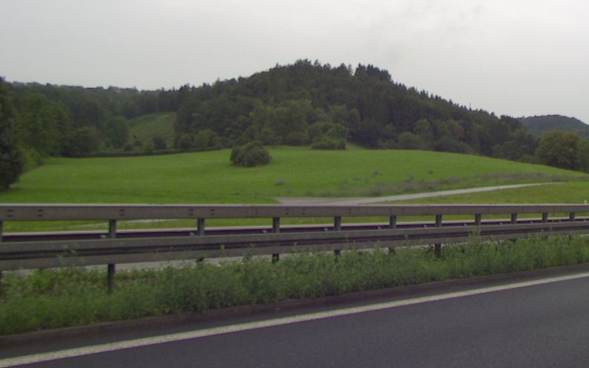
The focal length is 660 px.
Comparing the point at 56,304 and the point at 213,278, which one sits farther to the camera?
the point at 213,278

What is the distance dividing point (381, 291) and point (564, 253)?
554 cm

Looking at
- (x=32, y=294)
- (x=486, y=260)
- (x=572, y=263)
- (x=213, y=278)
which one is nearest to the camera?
(x=32, y=294)

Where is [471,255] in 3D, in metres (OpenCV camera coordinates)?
(3.24, 1.25, 11.67)

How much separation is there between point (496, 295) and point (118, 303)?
531cm

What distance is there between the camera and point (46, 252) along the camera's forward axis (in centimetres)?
827

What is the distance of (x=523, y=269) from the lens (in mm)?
12291

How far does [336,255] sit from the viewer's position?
10.9m

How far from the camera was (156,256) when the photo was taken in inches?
353

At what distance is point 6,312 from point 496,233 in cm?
959

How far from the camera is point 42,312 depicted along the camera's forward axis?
746 cm

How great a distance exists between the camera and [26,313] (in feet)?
23.5

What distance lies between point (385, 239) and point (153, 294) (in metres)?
4.81

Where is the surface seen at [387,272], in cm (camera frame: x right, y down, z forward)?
(150, 134, 1023)

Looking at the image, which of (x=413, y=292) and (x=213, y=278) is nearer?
(x=213, y=278)

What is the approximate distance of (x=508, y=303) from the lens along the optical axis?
8.85m

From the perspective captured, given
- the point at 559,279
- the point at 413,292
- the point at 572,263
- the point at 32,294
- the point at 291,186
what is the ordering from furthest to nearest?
the point at 291,186 > the point at 572,263 > the point at 559,279 > the point at 413,292 > the point at 32,294

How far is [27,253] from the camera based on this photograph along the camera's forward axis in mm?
8105

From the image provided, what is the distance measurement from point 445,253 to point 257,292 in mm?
5113

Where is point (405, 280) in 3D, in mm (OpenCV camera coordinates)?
(1815, 1517, 10485)

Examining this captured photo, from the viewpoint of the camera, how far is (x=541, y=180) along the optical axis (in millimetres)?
63972

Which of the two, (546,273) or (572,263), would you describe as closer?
(546,273)

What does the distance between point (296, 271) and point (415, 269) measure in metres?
2.16
